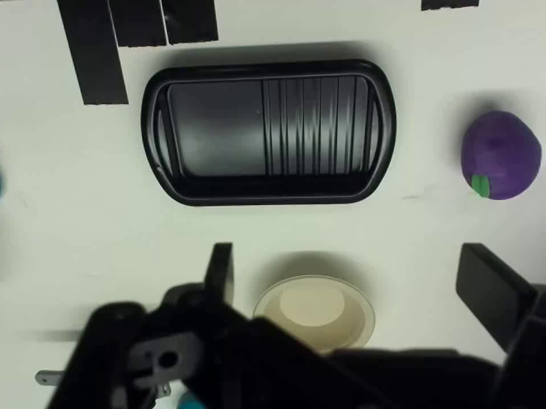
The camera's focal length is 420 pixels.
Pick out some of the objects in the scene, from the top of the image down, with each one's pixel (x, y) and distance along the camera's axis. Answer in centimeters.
- black tape strip: [87, 25], 41.3 cm
- black rectangular tray: [323, 132], 45.0 cm
- purple toy eggplant: [501, 156], 39.4 cm
- beige bowl: [327, 314], 58.3 cm

